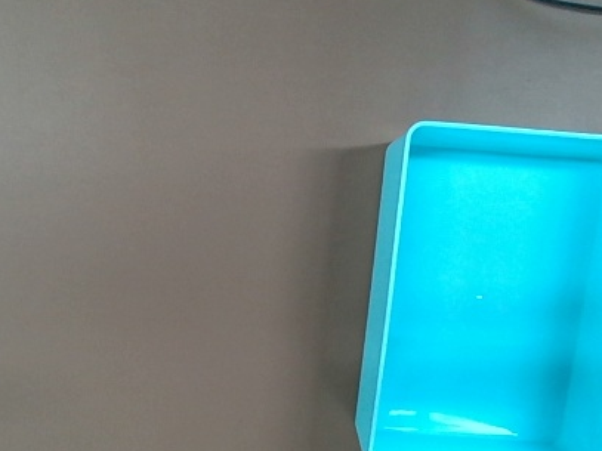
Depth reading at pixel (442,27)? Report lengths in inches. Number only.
22.4

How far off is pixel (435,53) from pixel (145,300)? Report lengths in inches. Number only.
14.5

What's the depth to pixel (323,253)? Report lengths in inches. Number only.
22.7

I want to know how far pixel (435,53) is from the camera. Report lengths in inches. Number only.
22.5

